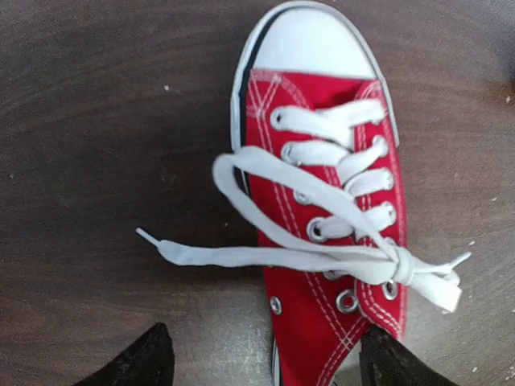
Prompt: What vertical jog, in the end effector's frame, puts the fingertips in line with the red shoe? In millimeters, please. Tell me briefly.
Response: It's 69 millimetres up.

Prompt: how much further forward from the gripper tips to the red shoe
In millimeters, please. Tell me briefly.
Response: 48 millimetres more.

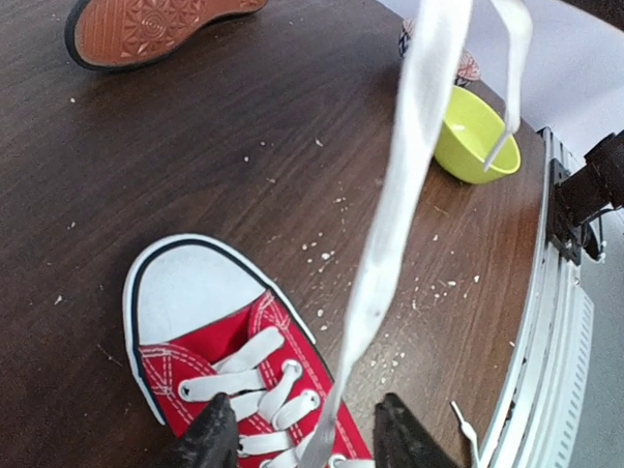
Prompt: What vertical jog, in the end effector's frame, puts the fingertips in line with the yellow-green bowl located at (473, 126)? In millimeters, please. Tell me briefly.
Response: It's 49 millimetres up.

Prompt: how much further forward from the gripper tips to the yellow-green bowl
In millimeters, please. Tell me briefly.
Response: 301 millimetres more.

